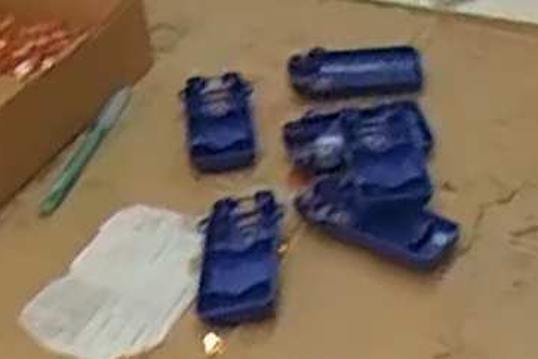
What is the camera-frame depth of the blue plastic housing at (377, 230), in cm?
60.6
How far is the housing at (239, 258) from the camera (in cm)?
59.1
